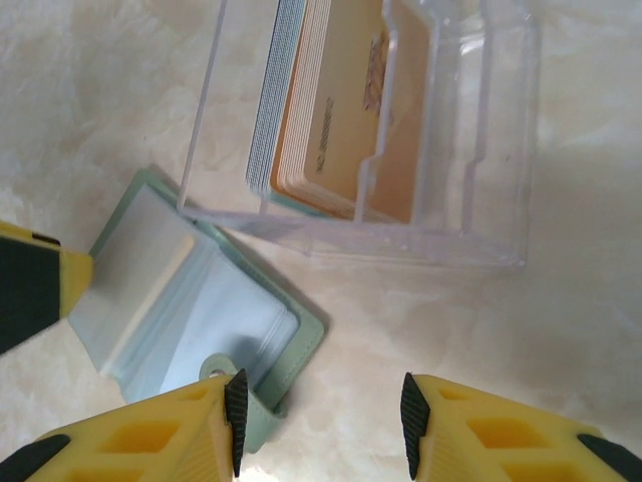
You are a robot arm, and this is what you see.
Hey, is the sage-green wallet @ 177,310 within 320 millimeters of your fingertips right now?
yes
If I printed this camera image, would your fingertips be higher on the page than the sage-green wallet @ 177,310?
no
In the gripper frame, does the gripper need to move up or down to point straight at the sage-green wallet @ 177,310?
down
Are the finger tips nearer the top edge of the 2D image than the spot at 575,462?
yes
